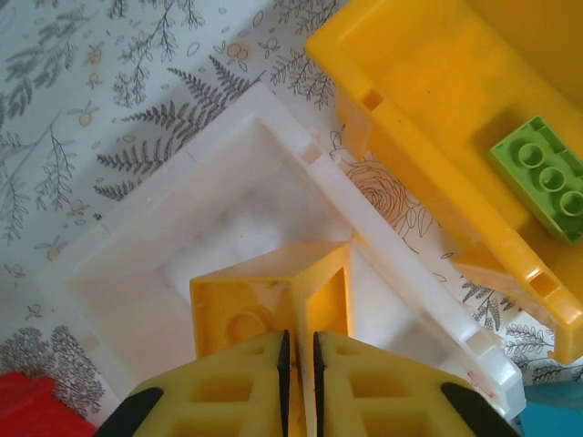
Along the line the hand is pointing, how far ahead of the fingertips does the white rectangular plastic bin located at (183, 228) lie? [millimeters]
94
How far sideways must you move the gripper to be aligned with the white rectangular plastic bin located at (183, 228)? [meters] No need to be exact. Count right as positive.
-0.06
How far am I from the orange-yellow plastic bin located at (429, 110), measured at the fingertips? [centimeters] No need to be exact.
16
